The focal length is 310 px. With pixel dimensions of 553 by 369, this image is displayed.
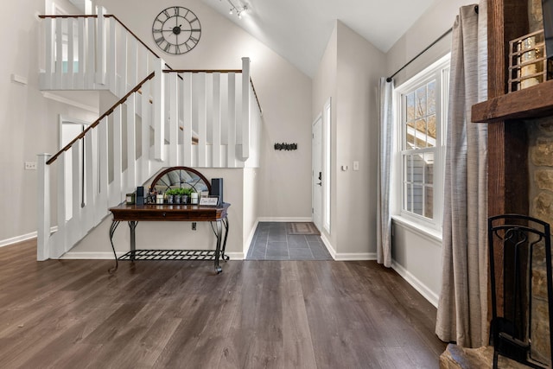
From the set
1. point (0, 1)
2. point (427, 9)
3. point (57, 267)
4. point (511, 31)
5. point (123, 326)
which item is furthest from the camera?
point (0, 1)

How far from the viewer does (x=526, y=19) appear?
1475 millimetres

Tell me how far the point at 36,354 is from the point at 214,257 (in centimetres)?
193

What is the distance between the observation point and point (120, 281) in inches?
121

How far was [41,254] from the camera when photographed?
371 centimetres

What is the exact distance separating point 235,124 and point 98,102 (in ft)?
13.7

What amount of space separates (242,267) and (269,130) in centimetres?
355

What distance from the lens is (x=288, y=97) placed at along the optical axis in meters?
6.39

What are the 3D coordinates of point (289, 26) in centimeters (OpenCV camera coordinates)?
(19, -239, 475)

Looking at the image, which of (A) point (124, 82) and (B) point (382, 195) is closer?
(B) point (382, 195)

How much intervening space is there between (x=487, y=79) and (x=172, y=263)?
343 centimetres

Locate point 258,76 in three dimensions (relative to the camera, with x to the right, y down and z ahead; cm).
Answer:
(-36, -219, 637)

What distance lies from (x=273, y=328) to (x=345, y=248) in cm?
186

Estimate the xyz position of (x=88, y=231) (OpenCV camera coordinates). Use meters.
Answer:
(-2.25, 0.56, 3.76)

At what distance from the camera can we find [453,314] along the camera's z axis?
79.0 inches

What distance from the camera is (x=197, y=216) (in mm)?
3301

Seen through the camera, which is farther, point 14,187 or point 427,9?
point 14,187

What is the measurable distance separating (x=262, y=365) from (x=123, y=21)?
7.02 meters

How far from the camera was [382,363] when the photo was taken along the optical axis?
1.78 meters

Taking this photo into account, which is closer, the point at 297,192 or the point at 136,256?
the point at 136,256

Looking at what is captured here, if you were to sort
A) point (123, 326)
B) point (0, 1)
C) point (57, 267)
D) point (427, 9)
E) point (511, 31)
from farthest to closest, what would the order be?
point (0, 1)
point (57, 267)
point (427, 9)
point (123, 326)
point (511, 31)

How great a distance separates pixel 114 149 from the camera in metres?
3.82

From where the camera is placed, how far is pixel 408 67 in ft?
10.3
